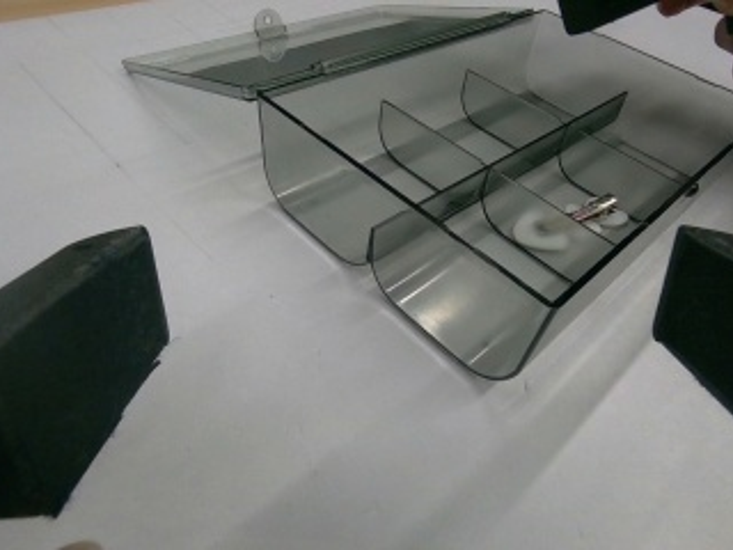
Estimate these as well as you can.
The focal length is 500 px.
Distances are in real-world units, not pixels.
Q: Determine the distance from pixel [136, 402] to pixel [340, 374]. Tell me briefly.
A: Best guess: 5.6 centimetres.
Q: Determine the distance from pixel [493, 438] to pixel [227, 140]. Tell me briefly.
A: Best guess: 16.7 centimetres.
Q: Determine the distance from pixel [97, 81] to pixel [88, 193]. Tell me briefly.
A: Best guess: 8.8 centimetres.
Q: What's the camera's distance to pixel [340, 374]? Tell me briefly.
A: Pixel [340, 374] sits about 14.8 centimetres away.
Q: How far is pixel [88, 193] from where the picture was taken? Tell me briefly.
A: Roughly 19.0 centimetres.
